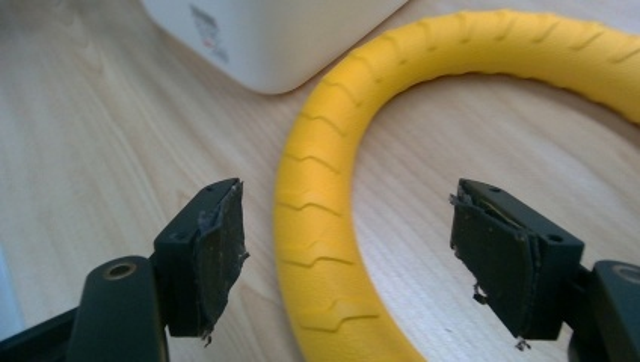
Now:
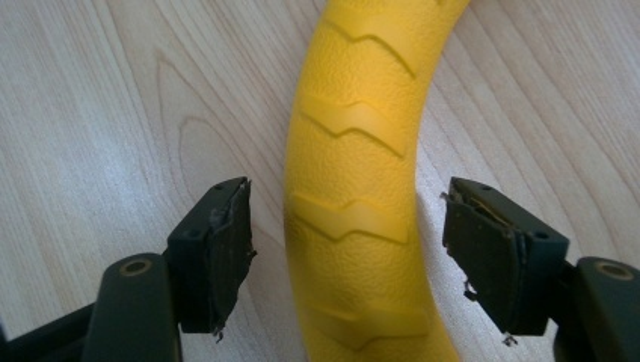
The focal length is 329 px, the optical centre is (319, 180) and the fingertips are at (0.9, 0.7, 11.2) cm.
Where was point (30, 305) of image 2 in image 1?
out of view
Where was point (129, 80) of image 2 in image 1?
[159, 212]
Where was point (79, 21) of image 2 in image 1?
[126, 182]
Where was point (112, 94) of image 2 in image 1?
[148, 222]
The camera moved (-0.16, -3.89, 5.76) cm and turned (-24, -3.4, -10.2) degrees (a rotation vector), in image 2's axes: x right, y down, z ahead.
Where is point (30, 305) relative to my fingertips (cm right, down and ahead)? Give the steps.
In image 1: out of view, so can't triangulate
Depth by eye ≈ 12.8 cm
Right of the camera = (x − centre x) × depth / focal length = (30 − 319) × 12.8 / 329 = -11.2 cm
Down from the camera = (y − centre y) × depth / focal length = (305 − 180) × 12.8 / 329 = 4.9 cm
From the fingertips = (right, down, depth) − fingertips = (-11.2, 4.9, 12.8) − (0.9, 0.7, 11.2) = (-12.1, 4.2, 1.6) cm
If I closed now, would that point be between the fingertips? no
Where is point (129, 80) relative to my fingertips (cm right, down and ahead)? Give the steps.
In image 1: (159, 212)
Lens distortion: small
Without the rotation = (159, 212) rotated by (24, 3.4, 10.2) degrees = (182, 43)
Shift in x = 182 − 129 = 53 px
Pixels from centre = 182 − 319 = -137 px
Depth = (focal length × move right − pixels from centre × move ahead) / shift = (329 × (-0.16) − (-137) × 5.76) / 53 = (-52.64 − (-789.12)) / 53 = 736.48 / 53 = 13.9 cm
Right of the camera = (x − centre x) × depth / focal length = (129 − 319) × 13.9 / 329 = -8.0 cm
Down from the camera = (y − centre y) × depth / focal length = (80 − 180) × 13.9 / 329 = -4.2 cm
From the fingertips = (right, down, depth) − fingertips = (-8.0, -4.2, 13.9) − (0.9, 0.7, 11.2) = (-8.9, -4.9, 2.7) cm
If I closed now, would that point be between the fingertips? no
